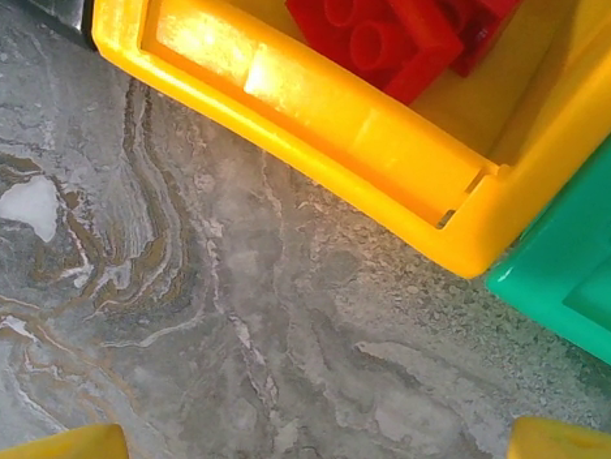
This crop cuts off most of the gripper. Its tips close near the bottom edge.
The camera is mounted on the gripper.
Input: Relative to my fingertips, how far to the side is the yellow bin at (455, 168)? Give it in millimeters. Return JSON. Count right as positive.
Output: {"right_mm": 32}
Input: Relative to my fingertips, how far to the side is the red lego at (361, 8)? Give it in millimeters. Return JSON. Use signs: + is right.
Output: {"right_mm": 13}
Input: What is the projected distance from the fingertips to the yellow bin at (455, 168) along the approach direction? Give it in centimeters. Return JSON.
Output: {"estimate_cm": 4.5}
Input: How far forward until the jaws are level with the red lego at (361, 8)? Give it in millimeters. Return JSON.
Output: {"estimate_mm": 89}
